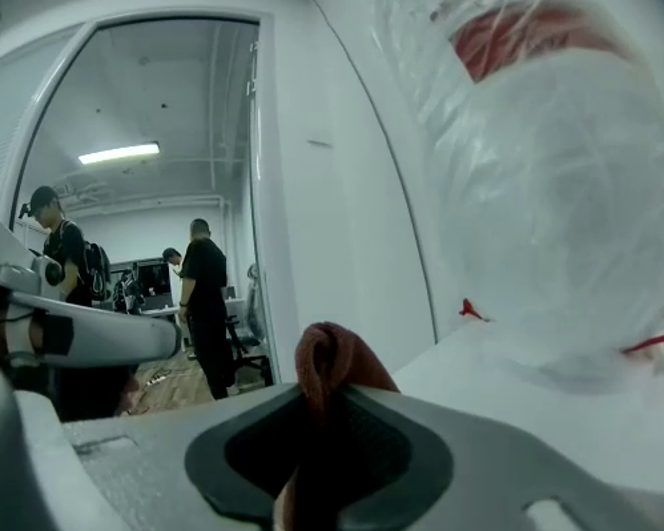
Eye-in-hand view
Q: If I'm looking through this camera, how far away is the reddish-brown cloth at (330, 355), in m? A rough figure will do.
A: 0.10
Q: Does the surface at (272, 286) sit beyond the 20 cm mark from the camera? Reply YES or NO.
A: YES
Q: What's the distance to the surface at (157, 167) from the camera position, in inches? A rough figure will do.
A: 105
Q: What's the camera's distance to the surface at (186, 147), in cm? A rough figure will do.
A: 264
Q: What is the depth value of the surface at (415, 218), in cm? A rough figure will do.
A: 43
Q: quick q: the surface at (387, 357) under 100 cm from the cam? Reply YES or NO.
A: YES
